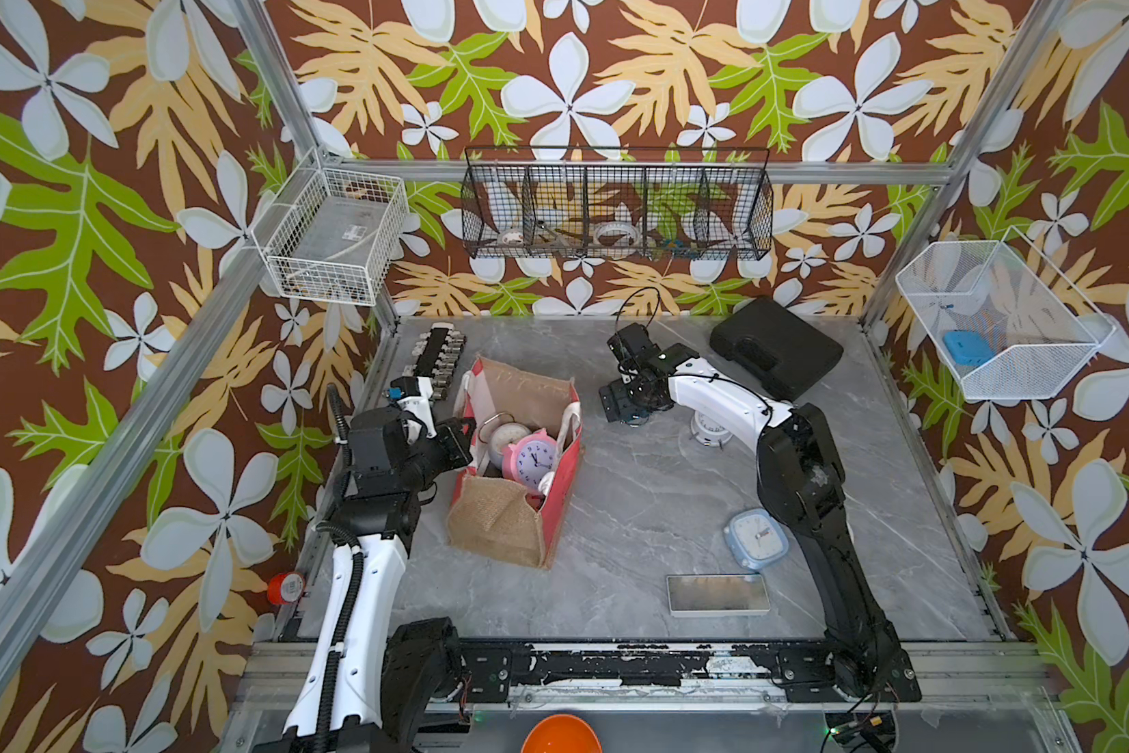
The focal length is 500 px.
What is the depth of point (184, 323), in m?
0.65
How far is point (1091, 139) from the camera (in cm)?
69.3
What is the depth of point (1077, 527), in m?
0.70
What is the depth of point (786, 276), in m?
1.17
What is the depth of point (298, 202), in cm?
83.8
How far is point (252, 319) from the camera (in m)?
0.78
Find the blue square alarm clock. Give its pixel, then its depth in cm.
(754, 536), 85.8 cm
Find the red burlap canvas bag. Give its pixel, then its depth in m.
(489, 513), 0.760 m
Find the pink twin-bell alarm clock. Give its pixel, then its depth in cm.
(524, 461), 85.0 cm
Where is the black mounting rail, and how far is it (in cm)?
(525, 672), 76.2 cm
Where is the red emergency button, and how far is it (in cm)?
(279, 589), 82.0 cm
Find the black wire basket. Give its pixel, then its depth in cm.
(529, 204), 98.0 cm
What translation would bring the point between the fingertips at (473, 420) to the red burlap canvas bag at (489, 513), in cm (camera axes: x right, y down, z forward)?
3.3, 13.8, -3.4
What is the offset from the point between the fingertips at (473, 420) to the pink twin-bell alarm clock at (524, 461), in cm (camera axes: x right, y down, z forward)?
7.1, 7.4, 5.6
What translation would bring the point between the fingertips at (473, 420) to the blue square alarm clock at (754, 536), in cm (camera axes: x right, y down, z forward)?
46.3, 20.5, 6.4
